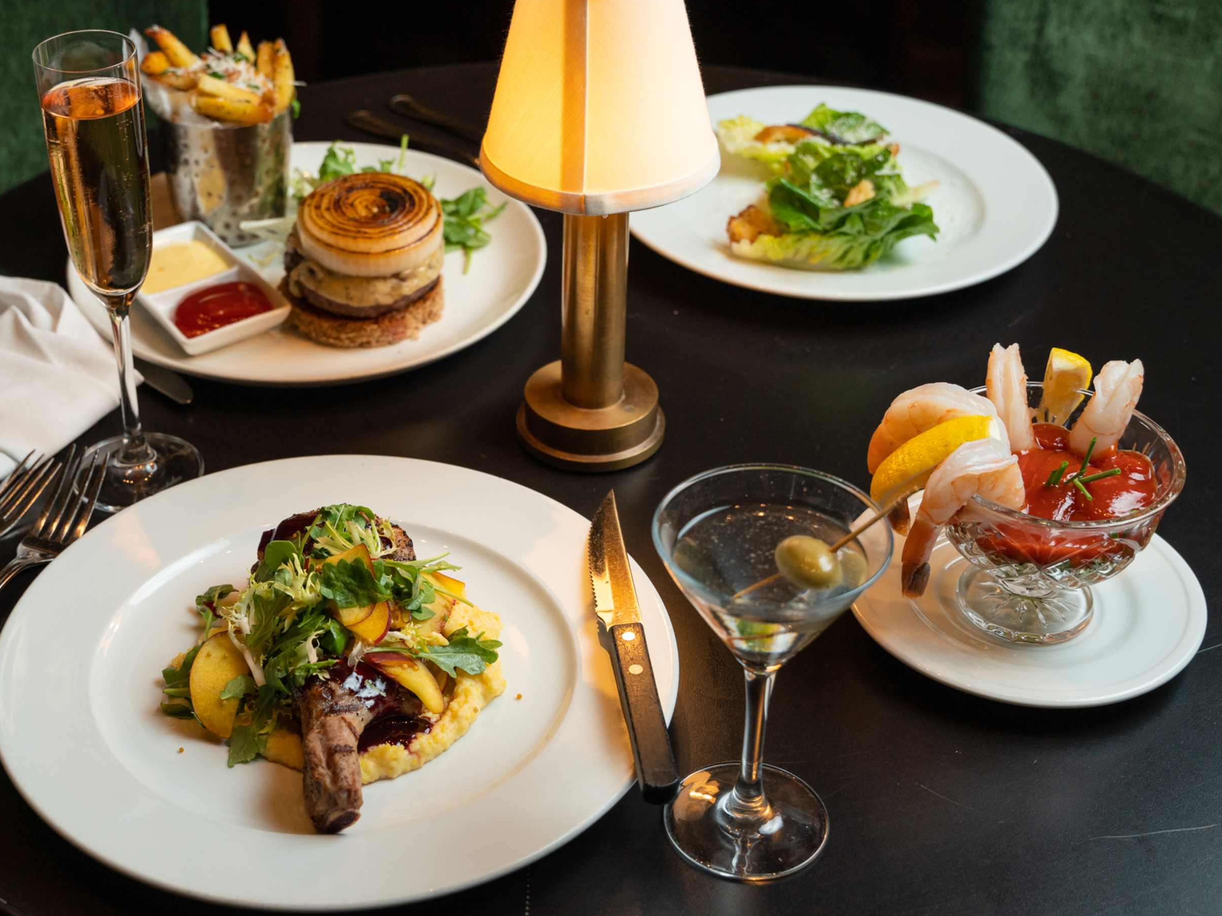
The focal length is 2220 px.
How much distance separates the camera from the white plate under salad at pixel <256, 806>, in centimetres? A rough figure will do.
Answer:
From the lens, the white plate under salad at pixel <256, 806> is about 92 centimetres away.
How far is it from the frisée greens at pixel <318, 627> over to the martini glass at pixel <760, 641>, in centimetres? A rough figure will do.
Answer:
The actual distance between the frisée greens at pixel <318, 627> and the martini glass at pixel <760, 641> is close to 19 centimetres.
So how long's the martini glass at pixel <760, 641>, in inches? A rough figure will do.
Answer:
The true length of the martini glass at pixel <760, 641>, not its pixel size, is 7 inches.
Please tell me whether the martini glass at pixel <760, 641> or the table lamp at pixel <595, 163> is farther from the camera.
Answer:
Of the pair the martini glass at pixel <760, 641> and the table lamp at pixel <595, 163>, the one farther out is the table lamp.
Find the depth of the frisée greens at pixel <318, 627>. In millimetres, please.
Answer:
Seen from the camera, the frisée greens at pixel <318, 627> lies at a depth of 934 millimetres.
